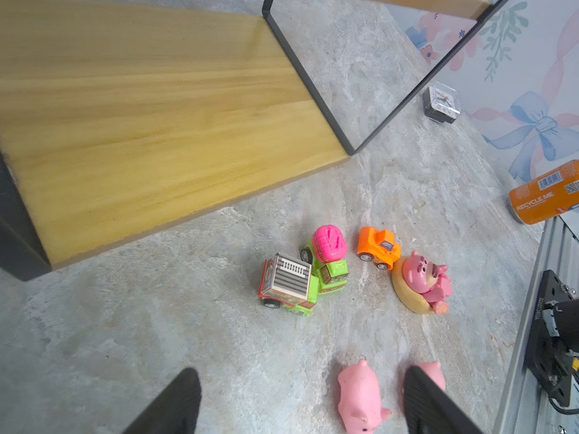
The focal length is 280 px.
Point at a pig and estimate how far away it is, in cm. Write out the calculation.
Position in the image: (361, 410)
Endpoints: (338, 409), (380, 392)
Apparent size = √((380 - 338)² + (409 - 392)²) = 45 px
True size ≈ 3.3 cm
Depth = focal length × true size / apparent size = 280 × 3.3 / 45 = 20.5 cm
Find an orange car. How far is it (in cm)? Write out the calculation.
Position in the image: (378, 247)
Endpoints: (358, 245), (401, 252)
Apparent size = √((401 - 358)² + (252 - 245)²) = 44 px
True size ≈ 4.5 cm
Depth = focal length × true size / apparent size = 280 × 4.5 / 44 = 28.6 cm
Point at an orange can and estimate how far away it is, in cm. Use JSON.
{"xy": [576, 184], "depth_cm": 40.9}
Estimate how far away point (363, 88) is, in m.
0.410
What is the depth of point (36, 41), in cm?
19.9
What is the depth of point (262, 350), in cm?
20.3
